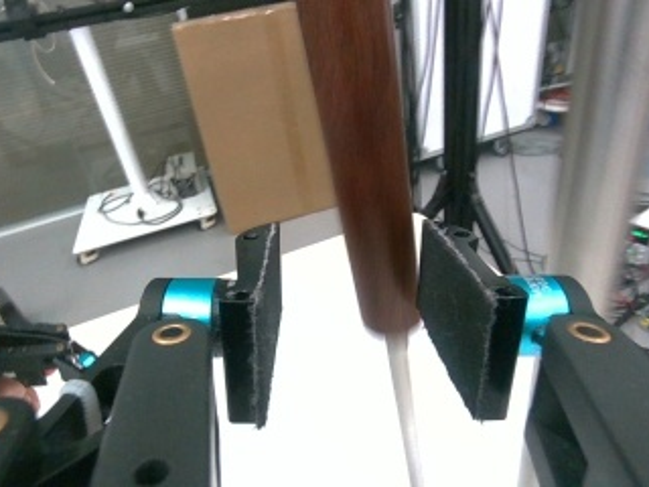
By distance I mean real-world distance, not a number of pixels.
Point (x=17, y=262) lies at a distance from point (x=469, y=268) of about 2.74 m.
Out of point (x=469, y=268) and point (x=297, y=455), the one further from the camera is point (x=297, y=455).
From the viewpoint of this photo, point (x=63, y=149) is 2.48 m away.
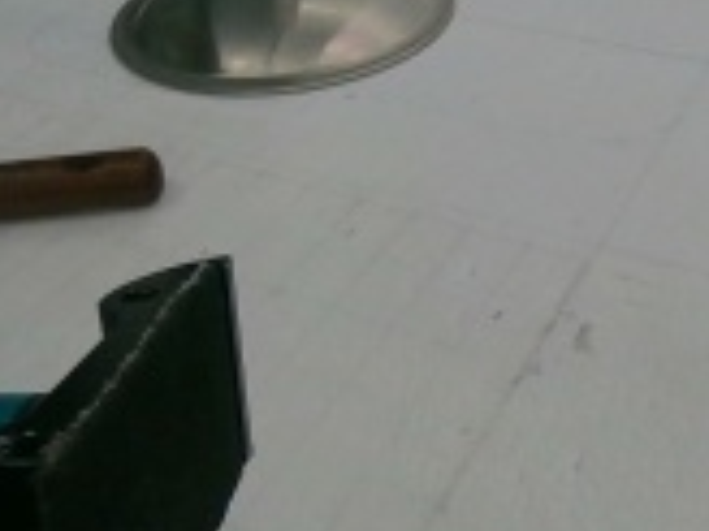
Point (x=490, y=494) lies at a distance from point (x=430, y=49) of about 0.22 m.
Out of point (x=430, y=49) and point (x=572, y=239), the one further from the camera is point (x=430, y=49).
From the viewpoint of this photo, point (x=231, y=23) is 0.40 m away.
